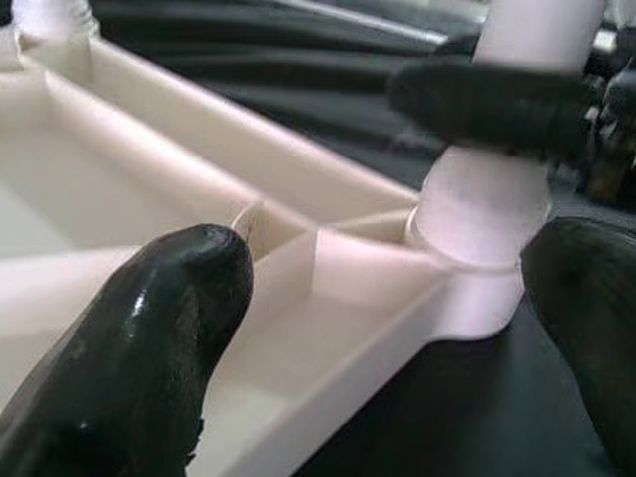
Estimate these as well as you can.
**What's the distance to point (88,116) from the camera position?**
33.6 centimetres.

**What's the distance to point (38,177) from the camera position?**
31.5 centimetres.

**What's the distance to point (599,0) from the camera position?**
16.7 centimetres.

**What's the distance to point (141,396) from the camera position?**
6.2 centimetres.

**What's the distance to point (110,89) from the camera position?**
39.0 centimetres.

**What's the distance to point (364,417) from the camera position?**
22.4 centimetres.

